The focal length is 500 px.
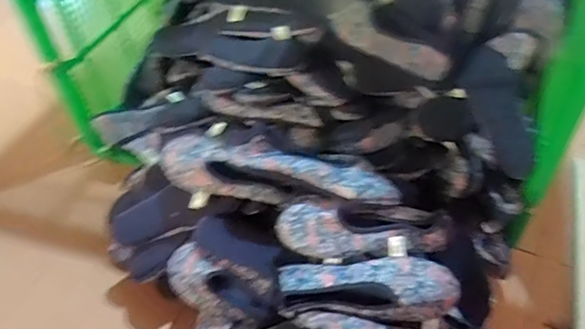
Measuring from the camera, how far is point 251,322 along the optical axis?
0.805m

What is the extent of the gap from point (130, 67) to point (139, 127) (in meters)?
0.239

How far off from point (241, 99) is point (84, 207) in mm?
504

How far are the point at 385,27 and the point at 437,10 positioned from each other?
0.106 metres

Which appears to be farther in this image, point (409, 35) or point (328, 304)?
point (409, 35)

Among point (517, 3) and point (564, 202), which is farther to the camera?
point (564, 202)

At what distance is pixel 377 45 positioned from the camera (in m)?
0.977

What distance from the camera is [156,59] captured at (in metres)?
1.225

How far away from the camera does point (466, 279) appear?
0.937 metres

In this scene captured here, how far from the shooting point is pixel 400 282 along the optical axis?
2.273 ft

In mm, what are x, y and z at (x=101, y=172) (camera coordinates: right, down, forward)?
(-452, 19, 1192)

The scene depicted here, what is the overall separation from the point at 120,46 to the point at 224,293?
77.6 cm

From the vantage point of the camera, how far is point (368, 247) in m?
0.742

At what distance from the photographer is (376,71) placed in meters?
0.976

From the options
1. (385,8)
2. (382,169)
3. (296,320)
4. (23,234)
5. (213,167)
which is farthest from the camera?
(23,234)

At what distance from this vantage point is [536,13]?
889mm

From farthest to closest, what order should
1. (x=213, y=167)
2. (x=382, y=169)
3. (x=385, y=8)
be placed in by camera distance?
(x=385, y=8)
(x=382, y=169)
(x=213, y=167)

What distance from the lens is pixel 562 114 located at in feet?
3.245

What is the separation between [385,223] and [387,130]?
8.15 inches

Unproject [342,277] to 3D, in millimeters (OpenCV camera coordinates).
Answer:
(72, 162, 716)

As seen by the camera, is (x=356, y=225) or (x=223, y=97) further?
(x=223, y=97)

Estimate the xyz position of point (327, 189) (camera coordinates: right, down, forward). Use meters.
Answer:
(0.053, 0.038, 0.758)

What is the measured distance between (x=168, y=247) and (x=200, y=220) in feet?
0.352
